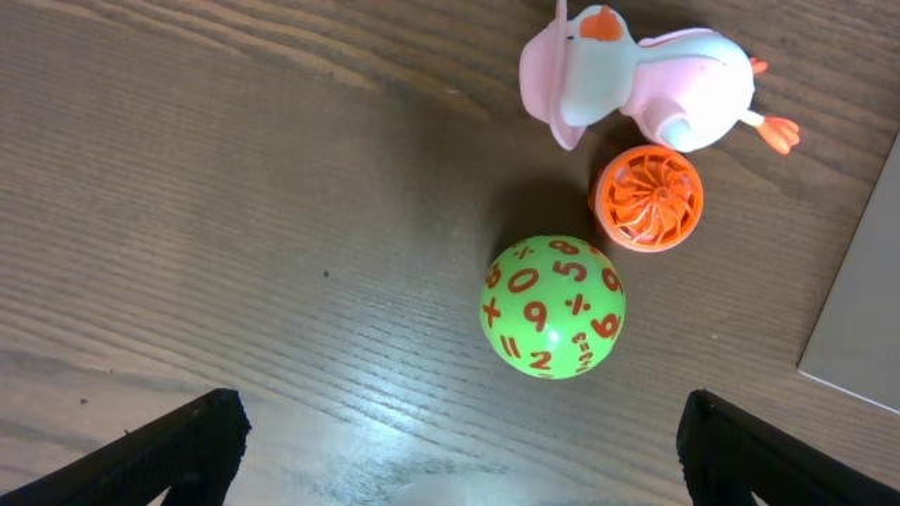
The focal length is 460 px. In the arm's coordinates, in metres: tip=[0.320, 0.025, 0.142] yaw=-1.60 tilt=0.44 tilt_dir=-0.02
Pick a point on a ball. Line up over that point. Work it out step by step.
Ball: at (554, 293)
Spot straight below the gripper: (453, 312)
Error right in the picture: about 0.041 m
Error up in the picture: about 0.017 m
Picture right, in the arm's axes = (cos(yaw), sin(yaw)) = (cos(-1.60), sin(-1.60)) = (-0.029, -1.000)
Picture up, in the arm's axes = (-sin(yaw), cos(yaw)) = (1.000, -0.029)
Move = error right * picture right + error up * picture up = 0.041 * (-0.029, -1.000) + 0.017 * (1.000, -0.029) = (0.016, -0.041) m
Target = tip + move = (0.320, 0.025) + (0.016, -0.041) = (0.336, -0.016) m
Length of the move = sqrt(0.016^2 + (-0.041)^2) = 0.044 m
Lined up before the move (within 0.02 m)? 0.044 >= 0.02, so no
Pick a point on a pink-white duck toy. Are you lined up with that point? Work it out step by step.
Pink-white duck toy: at (672, 78)
Spot straight below the gripper: (453, 312)
Error right in the picture: about 0.095 m
Error up in the picture: about 0.109 m
Picture right, in the arm's axes = (cos(yaw), sin(yaw)) = (cos(-1.60), sin(-1.60)) = (-0.029, -1.000)
Picture up, in the arm's axes = (-sin(yaw), cos(yaw)) = (1.000, -0.029)
Move = error right * picture right + error up * picture up = 0.095 * (-0.029, -1.000) + 0.109 * (1.000, -0.029) = (0.106, -0.098) m
Target = tip + move = (0.320, 0.025) + (0.106, -0.098) = (0.426, -0.073) m
Length of the move = sqrt(0.106^2 + (-0.098)^2) = 0.144 m
Lined up (within 0.02 m)? 0.144 >= 0.02, so no
